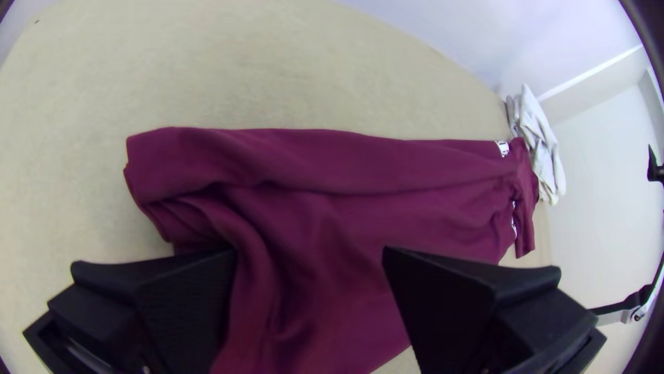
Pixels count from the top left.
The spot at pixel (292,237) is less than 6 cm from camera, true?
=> No
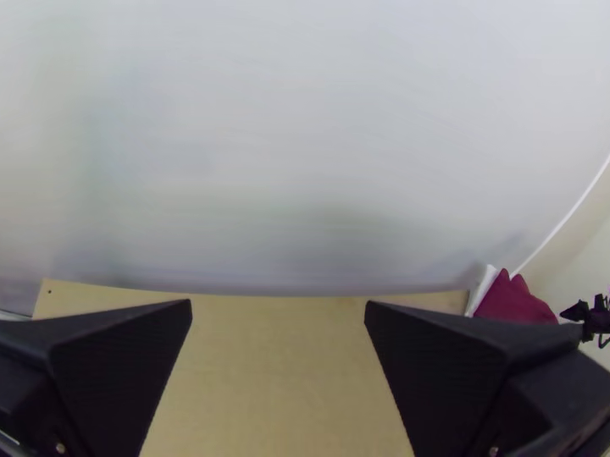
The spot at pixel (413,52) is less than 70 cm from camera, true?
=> Yes
